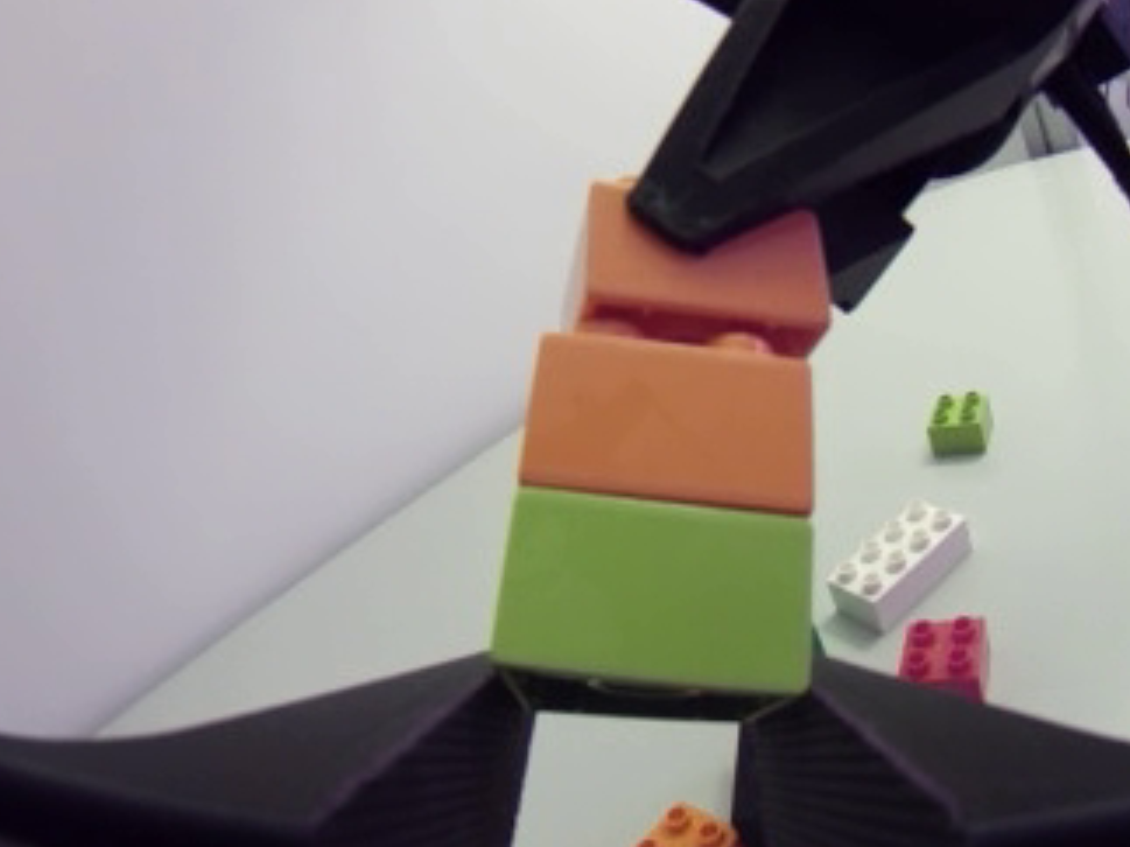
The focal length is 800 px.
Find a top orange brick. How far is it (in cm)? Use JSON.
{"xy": [704, 267], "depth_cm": 9.7}
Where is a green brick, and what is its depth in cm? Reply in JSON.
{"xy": [655, 593], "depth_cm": 8.1}
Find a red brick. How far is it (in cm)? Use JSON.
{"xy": [939, 656], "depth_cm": 27.4}
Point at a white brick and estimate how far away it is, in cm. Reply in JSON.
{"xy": [890, 558], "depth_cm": 33.1}
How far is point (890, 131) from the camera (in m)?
0.10
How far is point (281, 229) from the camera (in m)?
0.61
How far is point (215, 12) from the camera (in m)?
0.54
